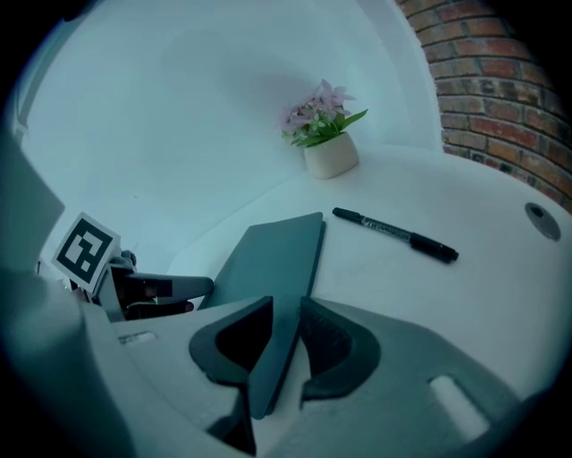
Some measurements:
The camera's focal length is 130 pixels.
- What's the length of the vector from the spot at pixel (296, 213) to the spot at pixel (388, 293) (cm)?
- roughly 18.7 centimeters
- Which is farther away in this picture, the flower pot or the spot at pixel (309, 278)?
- the flower pot
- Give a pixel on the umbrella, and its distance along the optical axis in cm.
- I'd need a view that shows the umbrella, and this one doesn't.
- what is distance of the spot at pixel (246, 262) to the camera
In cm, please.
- roughly 16.5 centimeters
